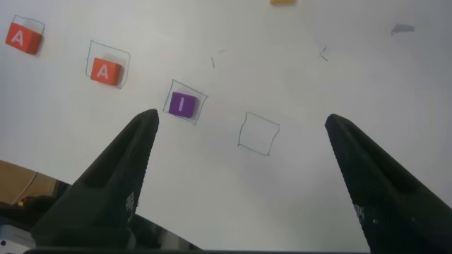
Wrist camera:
Would choosing the green-outlined square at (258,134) be an error if the request was for whichever of the green-outlined square and the purple block at (182,103) is further left in the image?
Answer: Yes.
Pick the item nearer the photo's left edge: the purple block at (182,103) or the green-outlined square?
Answer: The purple block.
